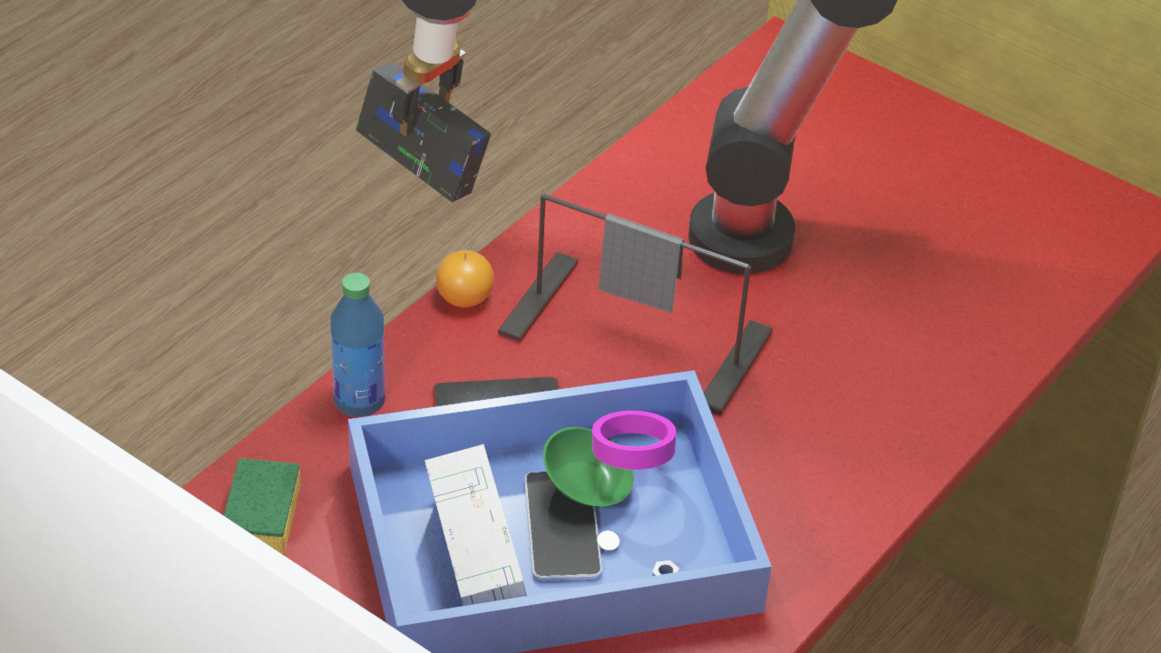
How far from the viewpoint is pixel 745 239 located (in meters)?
2.881

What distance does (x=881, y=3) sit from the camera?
259.2cm

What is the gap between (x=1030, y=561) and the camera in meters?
3.571

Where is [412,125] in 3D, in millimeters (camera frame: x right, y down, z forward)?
(-209, -250, 2878)

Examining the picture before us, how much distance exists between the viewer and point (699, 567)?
2.532 metres

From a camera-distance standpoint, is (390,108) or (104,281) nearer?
(390,108)

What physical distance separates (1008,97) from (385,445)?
103.8 centimetres

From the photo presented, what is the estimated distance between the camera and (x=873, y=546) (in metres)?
2.569

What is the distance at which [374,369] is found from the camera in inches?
103.80

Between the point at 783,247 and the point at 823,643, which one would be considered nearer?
the point at 783,247

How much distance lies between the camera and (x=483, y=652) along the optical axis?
2.425m

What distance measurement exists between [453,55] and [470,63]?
185.1cm

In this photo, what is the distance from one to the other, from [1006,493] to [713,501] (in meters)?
1.053

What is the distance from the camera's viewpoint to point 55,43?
4626mm

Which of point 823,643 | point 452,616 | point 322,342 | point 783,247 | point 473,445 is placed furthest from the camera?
point 322,342

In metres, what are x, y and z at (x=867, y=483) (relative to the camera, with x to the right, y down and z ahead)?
(0.327, 0.179, 2.638)

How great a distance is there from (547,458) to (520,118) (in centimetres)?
201.9
